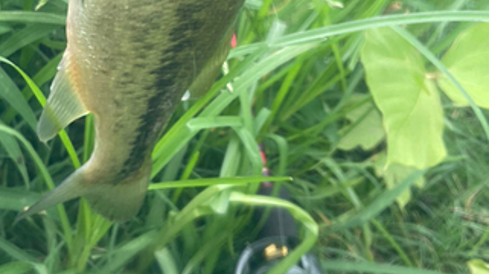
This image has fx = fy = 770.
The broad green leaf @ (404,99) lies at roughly 48.7 centimeters from the camera.
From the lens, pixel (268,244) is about 49.4 centimeters away.
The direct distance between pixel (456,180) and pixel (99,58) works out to 34.6 centimeters.
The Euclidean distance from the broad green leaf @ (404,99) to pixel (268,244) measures 12.6 centimeters.
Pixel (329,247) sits 54.1 centimeters from the camera.
